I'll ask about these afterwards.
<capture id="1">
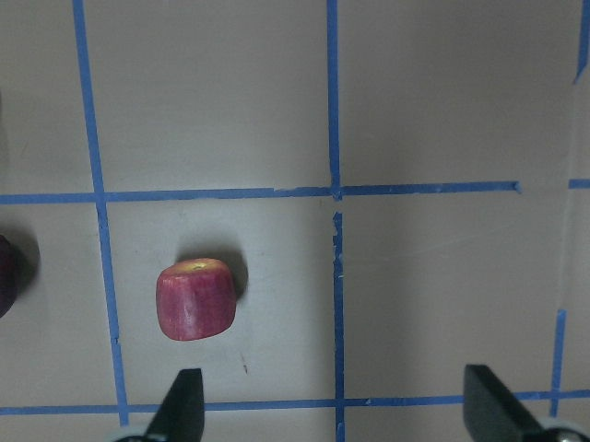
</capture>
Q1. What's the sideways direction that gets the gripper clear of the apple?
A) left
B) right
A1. B

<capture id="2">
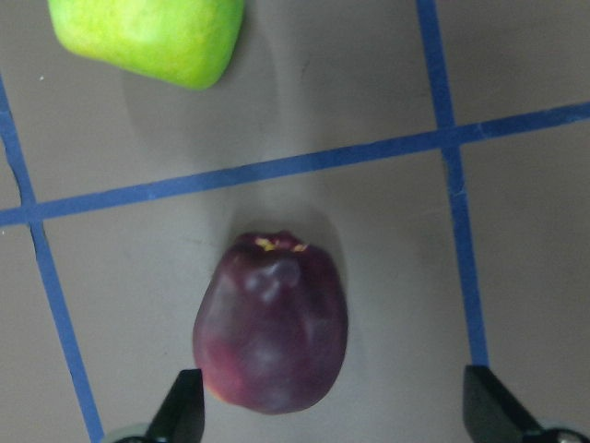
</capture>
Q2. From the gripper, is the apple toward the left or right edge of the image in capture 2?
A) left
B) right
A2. A

